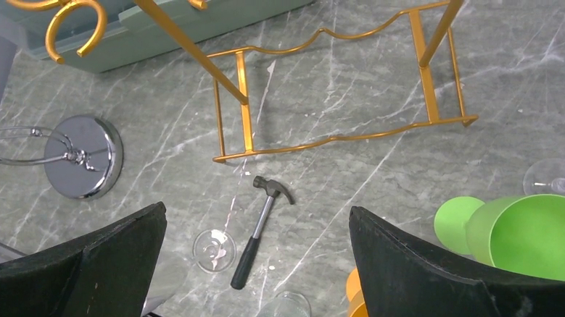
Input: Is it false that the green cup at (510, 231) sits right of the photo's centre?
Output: no
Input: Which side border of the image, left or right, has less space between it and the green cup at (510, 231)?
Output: right
